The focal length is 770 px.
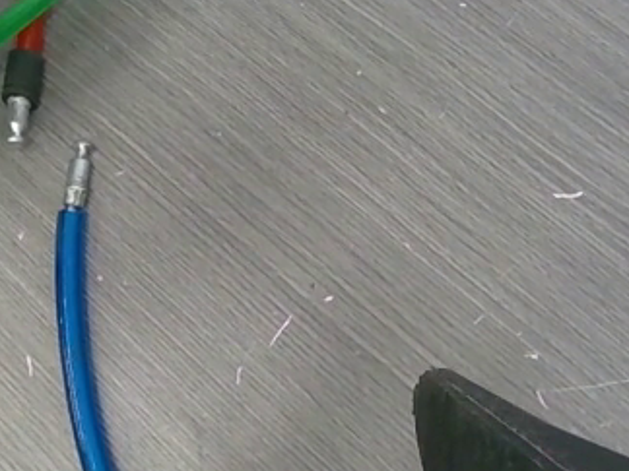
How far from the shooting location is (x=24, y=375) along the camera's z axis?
0.33 meters

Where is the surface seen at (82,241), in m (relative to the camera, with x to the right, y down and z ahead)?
(-0.106, 0.003, 0.339)

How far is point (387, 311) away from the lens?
335mm

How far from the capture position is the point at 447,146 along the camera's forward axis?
35.7 cm

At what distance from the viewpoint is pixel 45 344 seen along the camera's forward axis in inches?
13.03

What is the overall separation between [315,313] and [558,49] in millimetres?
164

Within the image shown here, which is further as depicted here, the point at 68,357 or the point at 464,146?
the point at 464,146

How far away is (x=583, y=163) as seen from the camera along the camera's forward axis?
13.93 inches

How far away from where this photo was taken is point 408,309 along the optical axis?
336mm

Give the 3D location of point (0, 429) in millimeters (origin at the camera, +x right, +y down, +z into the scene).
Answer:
(-140, 86, 320)

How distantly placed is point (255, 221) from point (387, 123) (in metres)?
0.07

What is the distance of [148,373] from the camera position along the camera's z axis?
0.33 metres

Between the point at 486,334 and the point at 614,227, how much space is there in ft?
0.24

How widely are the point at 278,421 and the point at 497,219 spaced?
0.424 feet

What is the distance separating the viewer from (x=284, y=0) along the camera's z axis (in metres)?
0.38

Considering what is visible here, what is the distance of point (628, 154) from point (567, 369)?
0.10 meters

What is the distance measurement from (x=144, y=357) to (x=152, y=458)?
44mm

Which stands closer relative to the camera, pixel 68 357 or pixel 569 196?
pixel 68 357

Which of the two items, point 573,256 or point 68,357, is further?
point 573,256

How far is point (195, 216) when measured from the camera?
348 mm

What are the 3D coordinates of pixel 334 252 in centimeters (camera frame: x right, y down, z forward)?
(0.8, 0.8, 34.3)
